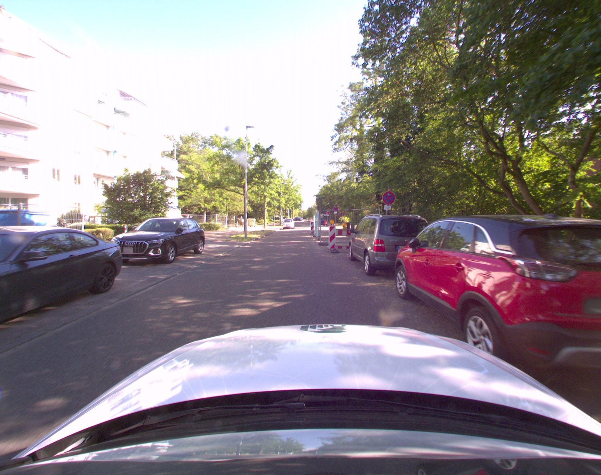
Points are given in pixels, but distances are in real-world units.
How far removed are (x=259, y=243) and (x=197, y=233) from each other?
638 cm

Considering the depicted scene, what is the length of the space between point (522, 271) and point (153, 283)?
24.8ft

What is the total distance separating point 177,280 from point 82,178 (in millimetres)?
28286

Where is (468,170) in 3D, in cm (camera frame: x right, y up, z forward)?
(675, 265, 1063)

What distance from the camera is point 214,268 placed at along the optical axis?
9.32 metres

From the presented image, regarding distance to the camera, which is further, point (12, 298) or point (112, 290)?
point (112, 290)

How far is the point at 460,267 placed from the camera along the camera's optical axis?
122 inches

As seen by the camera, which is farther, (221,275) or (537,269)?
(221,275)

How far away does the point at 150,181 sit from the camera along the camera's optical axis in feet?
66.8

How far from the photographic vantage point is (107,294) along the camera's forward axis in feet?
20.8

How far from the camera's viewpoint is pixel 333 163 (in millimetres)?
29952

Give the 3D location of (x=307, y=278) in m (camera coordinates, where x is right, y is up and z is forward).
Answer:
(0.21, -1.01, 7.24)

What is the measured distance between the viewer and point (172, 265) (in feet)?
32.5

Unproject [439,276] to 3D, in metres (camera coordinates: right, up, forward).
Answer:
(1.85, -0.51, 3.64)

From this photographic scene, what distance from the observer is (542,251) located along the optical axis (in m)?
2.36

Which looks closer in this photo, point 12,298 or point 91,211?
point 12,298

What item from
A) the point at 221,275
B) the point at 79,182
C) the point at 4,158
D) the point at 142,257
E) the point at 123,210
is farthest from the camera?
the point at 79,182

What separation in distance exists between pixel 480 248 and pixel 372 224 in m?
4.20

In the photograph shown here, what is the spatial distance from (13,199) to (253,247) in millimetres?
21776

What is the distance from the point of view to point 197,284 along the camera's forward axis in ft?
23.7

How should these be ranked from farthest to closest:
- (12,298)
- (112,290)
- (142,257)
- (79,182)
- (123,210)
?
(79,182) > (123,210) > (142,257) > (112,290) > (12,298)

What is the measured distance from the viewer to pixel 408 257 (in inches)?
192

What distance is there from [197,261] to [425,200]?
9635 mm
